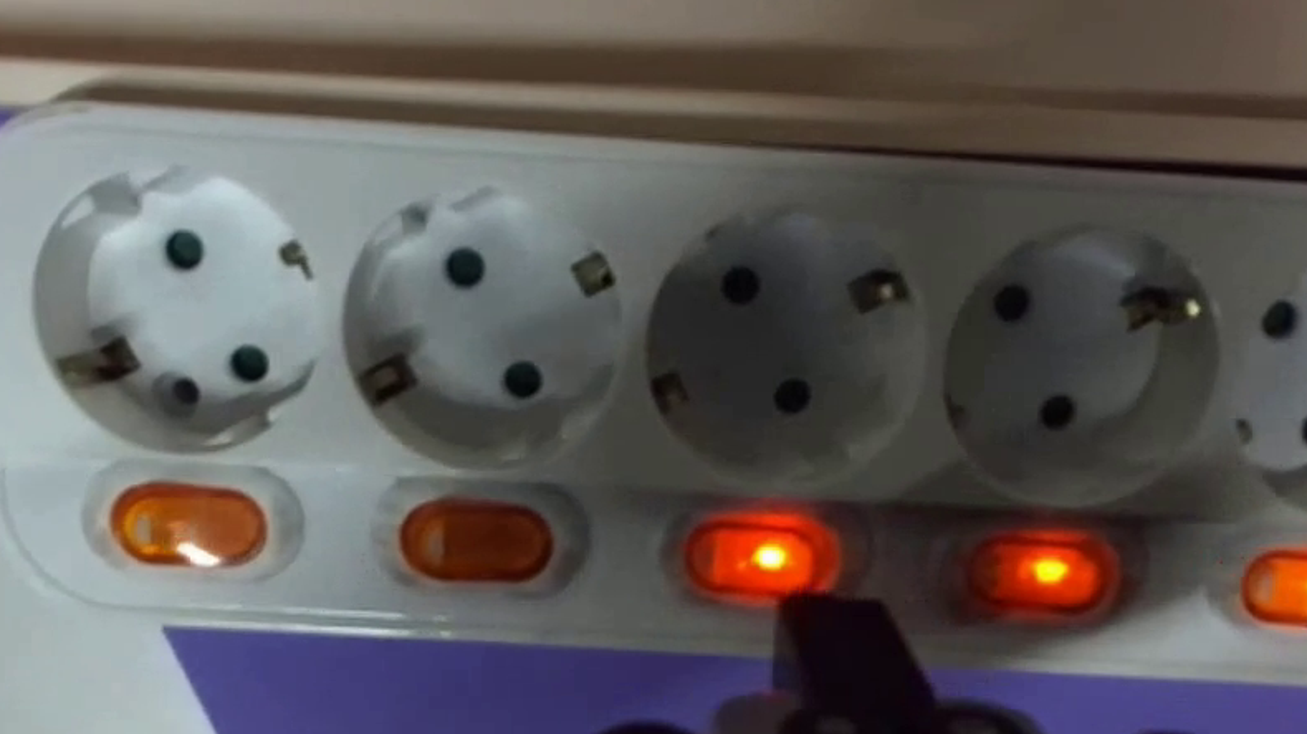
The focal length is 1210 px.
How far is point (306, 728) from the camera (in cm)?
22.5
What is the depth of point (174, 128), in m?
0.160
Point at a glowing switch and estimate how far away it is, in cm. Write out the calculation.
Location: (761, 556)
Endpoints: (685, 557), (839, 557)
Size in pixels = 839 - 685 = 154 px
Physical size ≈ 2.3 cm
Distance from the camera = focal length * physical size / size in pixels = 1210 * 2.3 / 154 = 18.1 cm
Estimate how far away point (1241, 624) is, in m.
0.184
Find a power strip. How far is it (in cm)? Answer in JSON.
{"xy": [933, 480], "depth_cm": 17.6}
